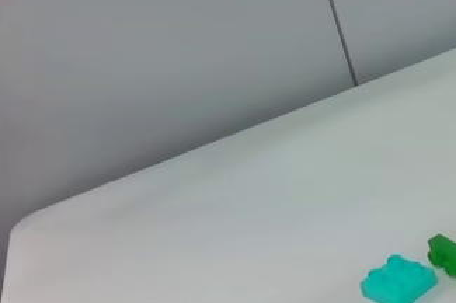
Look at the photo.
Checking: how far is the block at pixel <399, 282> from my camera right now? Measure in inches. 19
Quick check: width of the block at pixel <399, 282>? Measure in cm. 4
